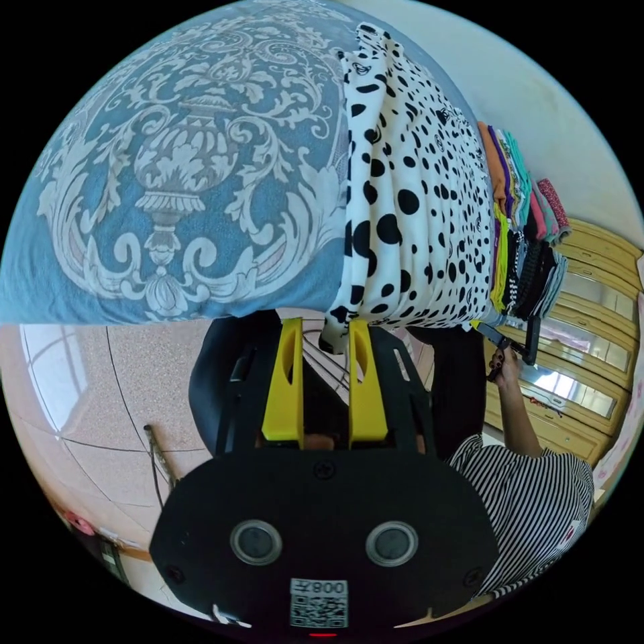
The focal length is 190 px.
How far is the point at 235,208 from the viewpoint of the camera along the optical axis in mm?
105

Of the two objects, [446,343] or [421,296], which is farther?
[446,343]

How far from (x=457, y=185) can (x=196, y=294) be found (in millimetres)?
493

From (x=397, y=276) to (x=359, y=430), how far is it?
0.165 metres

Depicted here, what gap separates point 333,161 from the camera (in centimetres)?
13.4

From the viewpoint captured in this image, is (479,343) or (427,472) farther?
(479,343)

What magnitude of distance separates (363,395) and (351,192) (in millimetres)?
155

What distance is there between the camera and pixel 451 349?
1.713ft

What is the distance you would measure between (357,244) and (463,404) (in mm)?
561

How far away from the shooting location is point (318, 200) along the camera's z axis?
0.446 feet

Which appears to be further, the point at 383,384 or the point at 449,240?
the point at 449,240

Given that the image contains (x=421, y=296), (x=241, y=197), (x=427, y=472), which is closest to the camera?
(x=427, y=472)

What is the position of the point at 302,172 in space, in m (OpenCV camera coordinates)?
(-0.018, -0.128, 0.124)

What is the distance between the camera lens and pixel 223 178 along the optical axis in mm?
94

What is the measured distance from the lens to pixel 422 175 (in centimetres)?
21.0

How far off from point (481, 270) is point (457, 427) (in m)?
0.450

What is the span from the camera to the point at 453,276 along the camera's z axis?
29.0cm

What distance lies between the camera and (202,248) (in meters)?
0.102

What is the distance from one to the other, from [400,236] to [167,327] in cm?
76.7

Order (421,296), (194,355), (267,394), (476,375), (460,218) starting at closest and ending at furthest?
1. (267,394)
2. (421,296)
3. (460,218)
4. (476,375)
5. (194,355)

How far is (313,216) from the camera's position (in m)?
0.136

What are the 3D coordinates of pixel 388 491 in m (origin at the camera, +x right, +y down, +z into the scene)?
(0.018, 0.048, 0.040)

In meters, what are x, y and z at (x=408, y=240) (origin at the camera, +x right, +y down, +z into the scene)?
(0.104, -0.109, 0.206)
